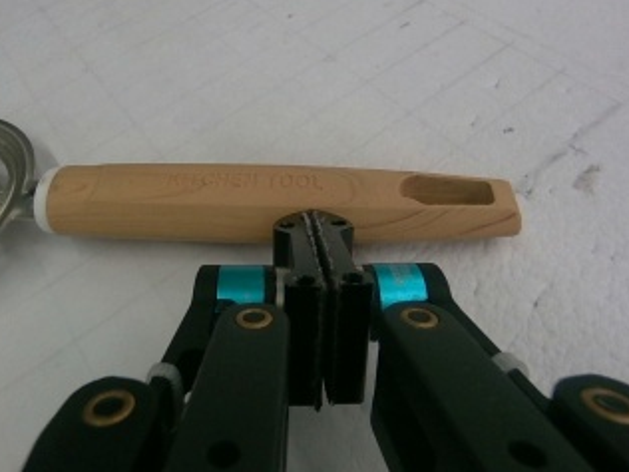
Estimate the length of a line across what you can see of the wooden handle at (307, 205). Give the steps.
True size: about 12.3 cm
Edge pixels: (38, 199), (518, 210)
Apparent size = sqrt((518 - 38)^2 + (210 - 199)^2) = 480 px
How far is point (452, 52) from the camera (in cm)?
14.8
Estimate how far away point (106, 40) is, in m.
0.177
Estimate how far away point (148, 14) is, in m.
0.183
